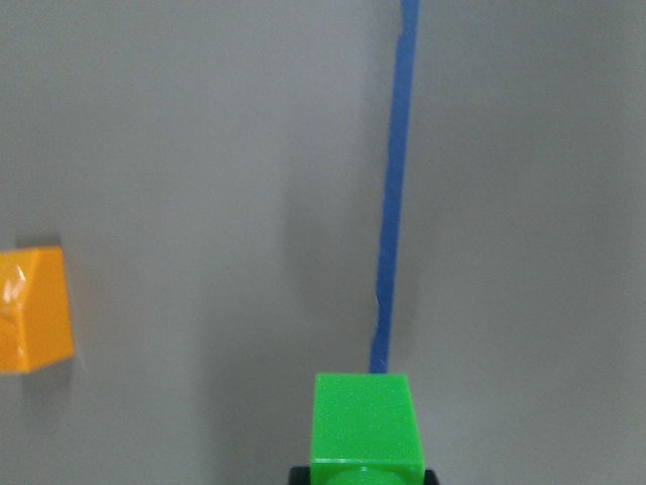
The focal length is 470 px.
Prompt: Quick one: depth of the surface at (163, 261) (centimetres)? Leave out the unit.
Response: 27.4

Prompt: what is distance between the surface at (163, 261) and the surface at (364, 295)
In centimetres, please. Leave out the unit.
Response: 11.9

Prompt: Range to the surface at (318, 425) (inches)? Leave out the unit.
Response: 5.7

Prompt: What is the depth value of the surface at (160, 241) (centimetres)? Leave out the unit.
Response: 27.3

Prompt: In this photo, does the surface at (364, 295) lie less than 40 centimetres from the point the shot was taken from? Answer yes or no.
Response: yes

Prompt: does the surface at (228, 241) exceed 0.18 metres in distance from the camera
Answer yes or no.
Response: yes

